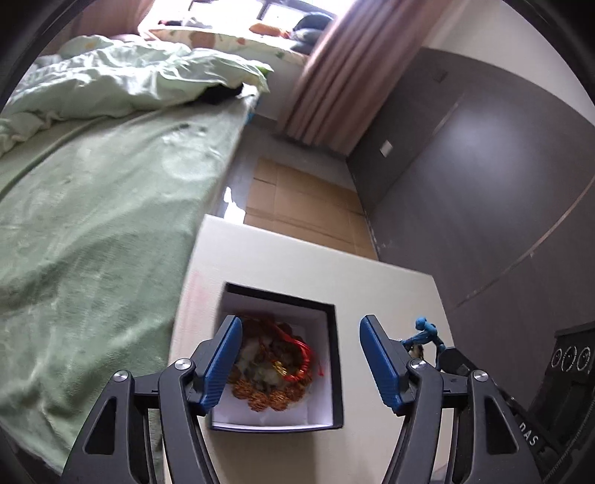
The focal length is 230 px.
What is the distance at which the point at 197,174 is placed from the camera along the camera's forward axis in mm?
326

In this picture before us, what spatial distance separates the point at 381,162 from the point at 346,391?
4.313 ft

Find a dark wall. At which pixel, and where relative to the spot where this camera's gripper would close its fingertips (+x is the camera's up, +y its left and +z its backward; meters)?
(483,186), offset (0.294, -0.664, -0.463)

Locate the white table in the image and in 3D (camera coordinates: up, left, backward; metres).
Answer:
[298, 261], at (-0.003, 0.002, -0.296)

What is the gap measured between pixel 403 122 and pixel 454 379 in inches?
55.59

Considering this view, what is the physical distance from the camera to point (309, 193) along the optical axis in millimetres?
1201

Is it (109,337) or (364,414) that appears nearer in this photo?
(109,337)

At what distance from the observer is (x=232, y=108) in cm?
52.8

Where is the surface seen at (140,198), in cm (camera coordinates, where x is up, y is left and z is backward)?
(7.8, 20.7, -23.9)

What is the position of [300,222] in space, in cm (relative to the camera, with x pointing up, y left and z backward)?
(16.2, -0.5, -102.5)

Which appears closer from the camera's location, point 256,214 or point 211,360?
point 211,360

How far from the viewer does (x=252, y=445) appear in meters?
0.15

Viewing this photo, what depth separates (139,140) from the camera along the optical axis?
0.994 ft

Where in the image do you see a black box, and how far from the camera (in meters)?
(335, 376), 0.172 meters

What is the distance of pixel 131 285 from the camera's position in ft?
0.61

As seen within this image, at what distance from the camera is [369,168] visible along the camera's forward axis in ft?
4.40

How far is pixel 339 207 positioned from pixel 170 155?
40.41 inches

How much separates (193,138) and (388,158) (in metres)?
1.13

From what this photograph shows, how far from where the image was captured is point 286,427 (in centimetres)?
14.2

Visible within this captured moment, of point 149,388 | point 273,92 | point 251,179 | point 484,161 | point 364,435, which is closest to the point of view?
point 149,388
